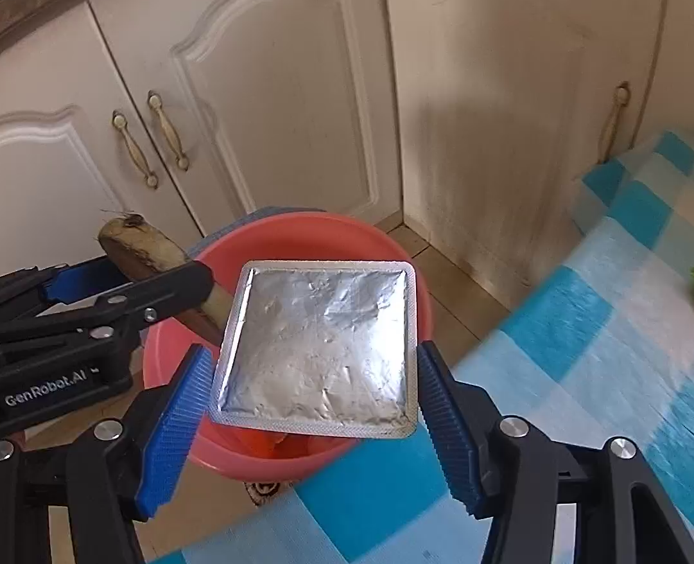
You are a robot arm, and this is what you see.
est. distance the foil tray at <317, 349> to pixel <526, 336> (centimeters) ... 10.5
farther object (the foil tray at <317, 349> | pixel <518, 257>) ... pixel <518, 257>
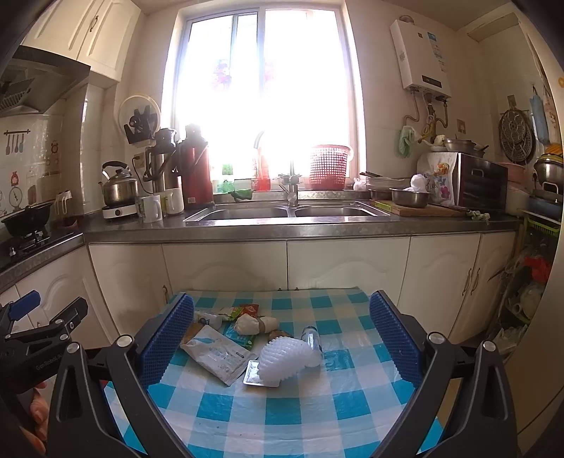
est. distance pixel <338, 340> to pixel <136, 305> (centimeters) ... 75.8
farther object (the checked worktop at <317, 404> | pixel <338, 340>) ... pixel <338, 340>
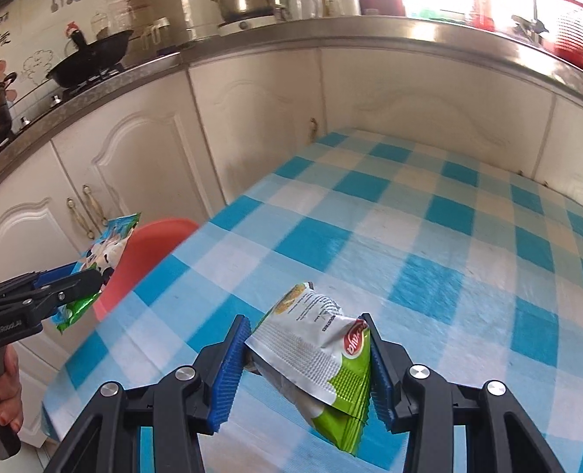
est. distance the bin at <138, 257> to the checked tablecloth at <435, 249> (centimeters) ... 47.6
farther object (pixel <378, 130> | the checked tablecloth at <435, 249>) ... pixel <378, 130>
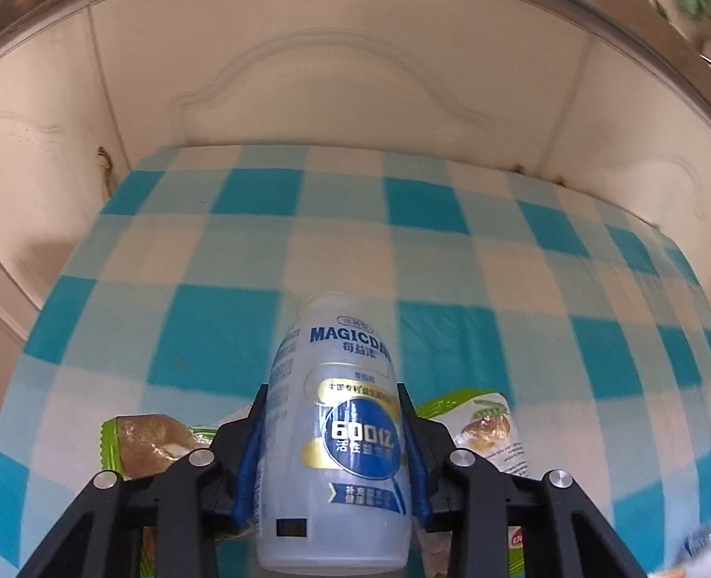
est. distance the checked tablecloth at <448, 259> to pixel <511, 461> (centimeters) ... 12.0
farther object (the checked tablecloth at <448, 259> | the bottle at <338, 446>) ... checked tablecloth
